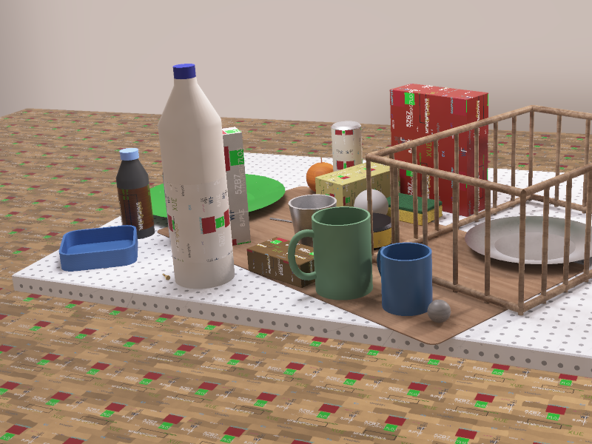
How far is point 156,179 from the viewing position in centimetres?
525.8

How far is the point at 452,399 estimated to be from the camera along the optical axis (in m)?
2.800

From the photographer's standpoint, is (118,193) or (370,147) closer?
(118,193)

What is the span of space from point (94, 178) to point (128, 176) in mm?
3946

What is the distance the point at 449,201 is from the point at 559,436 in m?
1.285

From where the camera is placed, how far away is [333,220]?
1.298m

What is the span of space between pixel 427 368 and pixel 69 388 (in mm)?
1155

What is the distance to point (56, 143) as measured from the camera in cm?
623.2

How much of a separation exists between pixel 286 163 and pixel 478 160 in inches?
21.21

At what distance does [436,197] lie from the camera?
1438 mm

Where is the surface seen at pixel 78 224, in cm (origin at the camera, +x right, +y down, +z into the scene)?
(-106.8, 1.3, 458.3)

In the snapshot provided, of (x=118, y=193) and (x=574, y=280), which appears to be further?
(x=118, y=193)

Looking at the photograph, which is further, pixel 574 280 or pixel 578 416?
pixel 578 416

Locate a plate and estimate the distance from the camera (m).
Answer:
(510,240), 1.419 m

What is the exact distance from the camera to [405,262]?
117.3 centimetres

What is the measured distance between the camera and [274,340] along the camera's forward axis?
324.8cm

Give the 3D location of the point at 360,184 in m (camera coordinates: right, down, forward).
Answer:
(0.109, -0.063, 1.561)

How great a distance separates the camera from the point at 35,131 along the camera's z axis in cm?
661.1

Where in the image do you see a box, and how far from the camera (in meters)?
(433, 117), 1.540 meters
